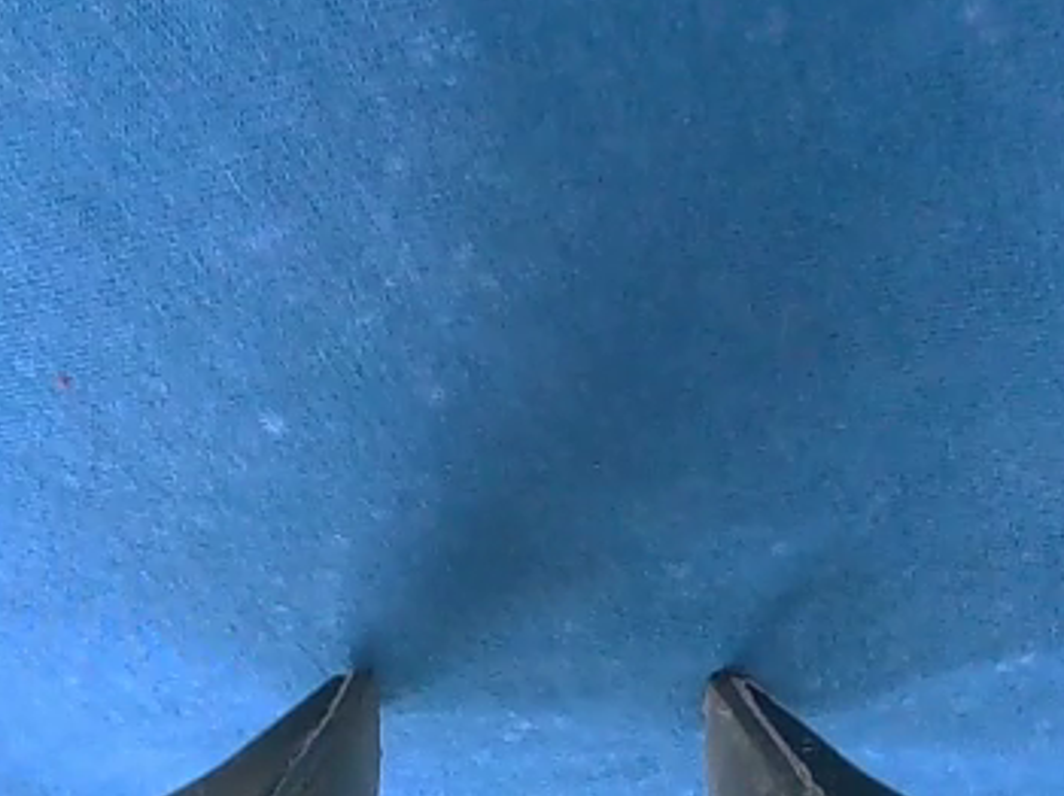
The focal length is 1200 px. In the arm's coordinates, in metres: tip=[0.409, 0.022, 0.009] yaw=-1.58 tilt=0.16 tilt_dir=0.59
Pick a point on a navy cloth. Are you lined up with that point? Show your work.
Navy cloth: at (171, 262)
Spot straight below the gripper: (539, 697)
Gap right in the picture: about -0.033 m
Gap up in the picture: about 0.061 m
Picture right, in the arm's axes = (cos(yaw), sin(yaw)) = (cos(-1.58), sin(-1.58)) = (-0.009, -1.000)
Picture up, in the arm's axes = (-sin(yaw), cos(yaw)) = (1.000, -0.009)
Move = gap right * picture right + gap up * picture up = -0.033 * (-0.009, -1.000) + 0.061 * (1.000, -0.009) = (0.061, 0.032) m
Goal = tip + move = (0.409, 0.022) + (0.061, 0.032) = (0.470, 0.054) m
Distance to move = sqrt(0.061^2 + 0.032^2) = 0.069 m
Lined up (within 0.02 m)? 0.069 >= 0.02, so no
